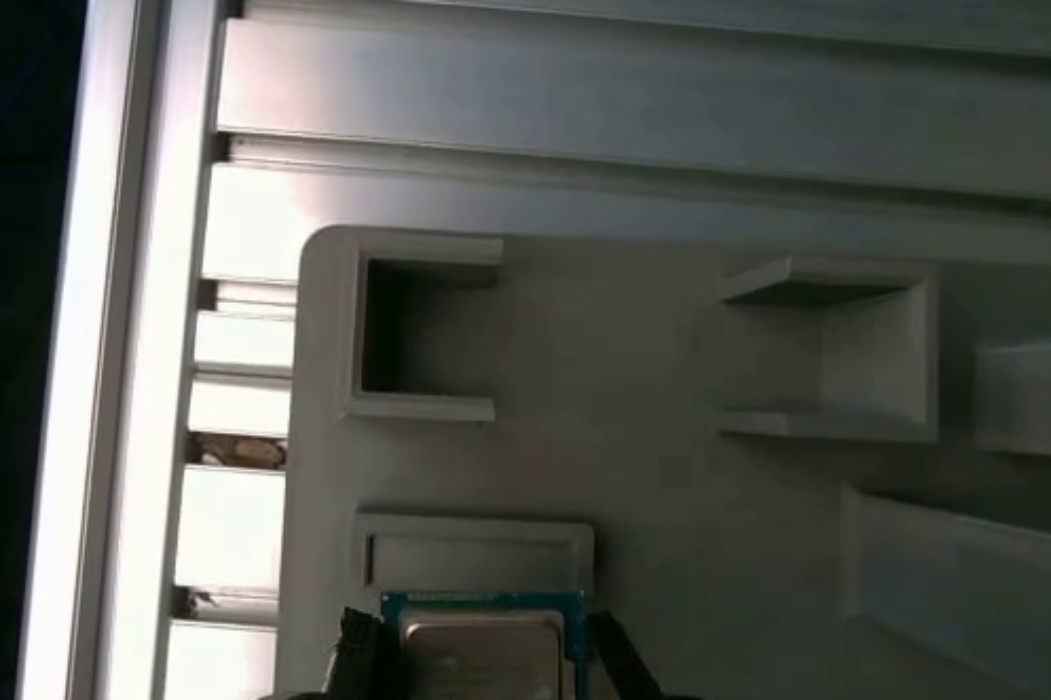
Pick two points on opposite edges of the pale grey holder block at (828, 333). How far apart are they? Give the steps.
Actual span ≈ 3.8 cm
Opposite edges: (827, 438), (830, 258)
Apparent span = √((830 - 827)² + (438 - 258)²) = 180 px
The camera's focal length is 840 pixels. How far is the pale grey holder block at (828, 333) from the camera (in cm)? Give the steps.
Distance = focal length × actual span / apparent span = 840 × 3.8 / 180 = 17.7 cm
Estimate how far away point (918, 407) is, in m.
0.174
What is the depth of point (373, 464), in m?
0.210
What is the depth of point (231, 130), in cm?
22.3
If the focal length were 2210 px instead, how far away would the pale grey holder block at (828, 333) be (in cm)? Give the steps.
Distance = focal length × actual span / apparent span = 2210 × 3.8 / 180 = 46.7 cm
